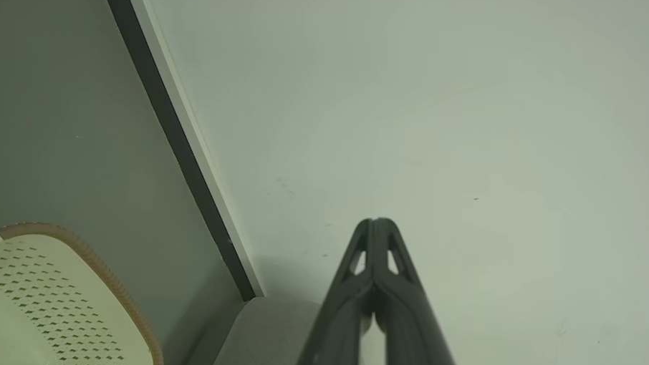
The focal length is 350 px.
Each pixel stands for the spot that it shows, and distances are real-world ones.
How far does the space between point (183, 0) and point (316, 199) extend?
0.30m

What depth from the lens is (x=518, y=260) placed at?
45.1 cm

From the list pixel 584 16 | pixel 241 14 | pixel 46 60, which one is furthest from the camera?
pixel 241 14

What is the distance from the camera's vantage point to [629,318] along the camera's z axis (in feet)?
1.56

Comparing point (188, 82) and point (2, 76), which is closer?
point (2, 76)

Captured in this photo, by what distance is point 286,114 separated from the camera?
1.575 ft

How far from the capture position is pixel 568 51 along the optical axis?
0.34 meters

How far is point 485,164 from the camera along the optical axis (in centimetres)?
41.7

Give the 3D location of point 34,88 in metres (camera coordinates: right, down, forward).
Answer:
(-0.283, -0.092, 0.374)

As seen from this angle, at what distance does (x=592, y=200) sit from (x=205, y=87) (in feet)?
1.73

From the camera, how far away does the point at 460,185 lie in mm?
437

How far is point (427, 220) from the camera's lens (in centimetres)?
47.0

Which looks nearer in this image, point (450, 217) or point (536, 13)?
point (536, 13)

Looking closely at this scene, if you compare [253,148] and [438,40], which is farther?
[253,148]

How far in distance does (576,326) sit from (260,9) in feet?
2.19

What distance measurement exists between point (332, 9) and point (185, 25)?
7.79 inches

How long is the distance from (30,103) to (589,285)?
726 mm

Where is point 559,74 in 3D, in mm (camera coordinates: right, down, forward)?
(256, -121, 355)

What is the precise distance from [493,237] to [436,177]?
0.385 feet

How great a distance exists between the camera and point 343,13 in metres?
0.41

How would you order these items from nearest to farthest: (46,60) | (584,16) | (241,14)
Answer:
(584,16), (46,60), (241,14)

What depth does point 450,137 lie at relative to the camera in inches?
16.51

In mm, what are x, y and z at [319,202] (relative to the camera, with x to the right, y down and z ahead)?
(-6, 29, 516)
